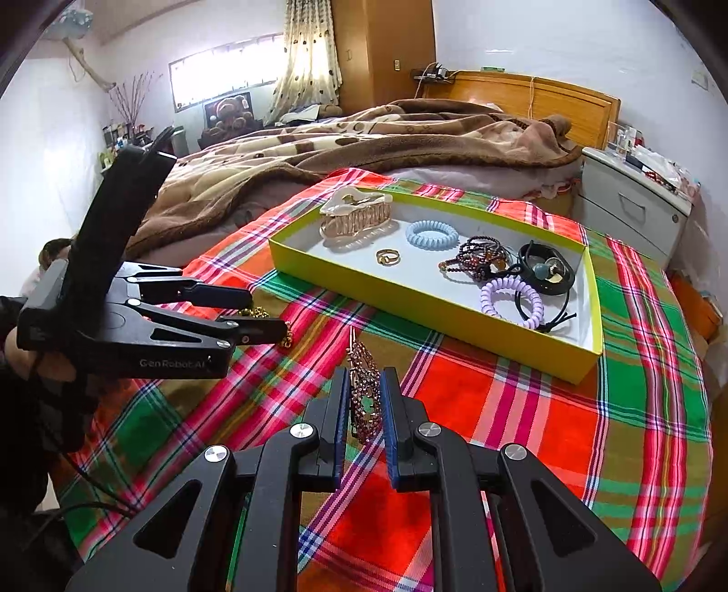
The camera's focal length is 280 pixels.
How far from the camera would you say the rhinestone hair clip at (364, 396) is?

114 millimeters

What's the additional depth of the spot at (208, 295) compared with the spot at (287, 519)?

148 millimeters

distance from camera to the spot at (555, 133)?

627 millimeters

which of the spot at (549, 323) and the spot at (437, 71) does the camera see from farther away

the spot at (437, 71)

How far from the camera would you say the spot at (505, 391) is?

153 millimeters

What's the distance to the spot at (554, 151) from the camera position?

617 millimeters

